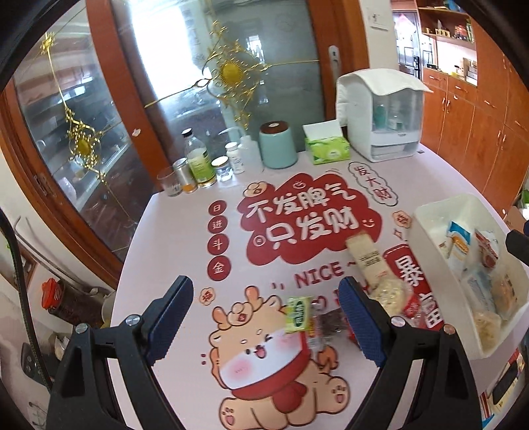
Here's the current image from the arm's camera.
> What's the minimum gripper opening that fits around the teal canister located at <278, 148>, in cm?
10.4
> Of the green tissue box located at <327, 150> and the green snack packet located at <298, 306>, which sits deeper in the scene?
green tissue box
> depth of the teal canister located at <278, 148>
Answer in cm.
58.0
